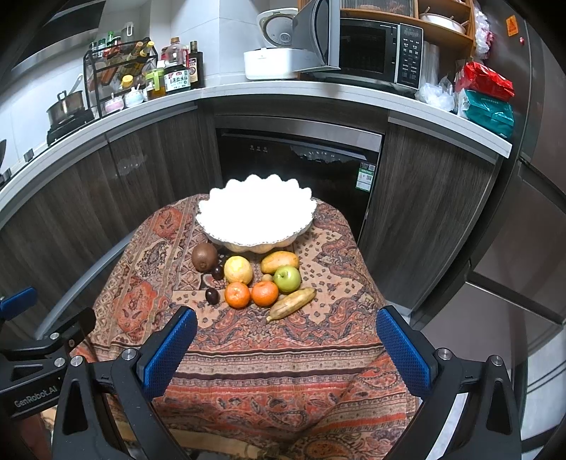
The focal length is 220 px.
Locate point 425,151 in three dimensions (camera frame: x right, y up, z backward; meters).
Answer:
(0.355, 0.235, -0.436)

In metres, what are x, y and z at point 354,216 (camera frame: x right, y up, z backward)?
(0.221, 0.089, -0.678)

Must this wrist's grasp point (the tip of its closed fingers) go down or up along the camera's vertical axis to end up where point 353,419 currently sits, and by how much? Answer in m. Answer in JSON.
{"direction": "down", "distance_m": 0.191}

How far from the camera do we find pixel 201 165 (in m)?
0.794

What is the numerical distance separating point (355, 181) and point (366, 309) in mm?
383

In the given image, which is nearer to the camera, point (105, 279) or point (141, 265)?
point (141, 265)

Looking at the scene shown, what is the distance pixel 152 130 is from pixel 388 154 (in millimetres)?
713

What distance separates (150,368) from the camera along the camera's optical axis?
6.1 cm

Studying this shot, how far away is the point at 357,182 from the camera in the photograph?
59.7 cm

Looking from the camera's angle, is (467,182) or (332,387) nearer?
(332,387)

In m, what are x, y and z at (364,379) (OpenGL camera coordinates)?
(0.112, -0.193, -0.252)

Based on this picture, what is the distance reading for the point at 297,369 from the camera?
29.4cm

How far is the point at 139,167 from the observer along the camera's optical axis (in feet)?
1.815

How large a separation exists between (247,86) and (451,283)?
892 millimetres

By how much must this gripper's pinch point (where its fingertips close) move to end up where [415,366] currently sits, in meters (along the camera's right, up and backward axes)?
(0.050, -0.012, 0.064)

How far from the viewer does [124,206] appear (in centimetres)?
55.3

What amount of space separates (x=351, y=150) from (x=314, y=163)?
12.7cm

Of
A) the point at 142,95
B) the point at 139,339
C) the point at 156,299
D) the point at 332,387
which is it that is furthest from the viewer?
the point at 142,95

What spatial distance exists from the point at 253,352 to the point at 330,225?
36.1 centimetres

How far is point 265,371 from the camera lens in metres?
0.290

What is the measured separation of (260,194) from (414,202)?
448mm

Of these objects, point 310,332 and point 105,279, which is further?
point 105,279

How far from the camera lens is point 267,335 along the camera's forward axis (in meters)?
0.339

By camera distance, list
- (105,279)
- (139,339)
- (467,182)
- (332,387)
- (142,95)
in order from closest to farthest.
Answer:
(332,387) < (139,339) < (467,182) < (105,279) < (142,95)

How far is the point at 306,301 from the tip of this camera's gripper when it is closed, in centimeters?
25.6

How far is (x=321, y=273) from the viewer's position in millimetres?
439

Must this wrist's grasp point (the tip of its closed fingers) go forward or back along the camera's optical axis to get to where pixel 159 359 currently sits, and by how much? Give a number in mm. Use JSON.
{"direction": "back", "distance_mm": 62}
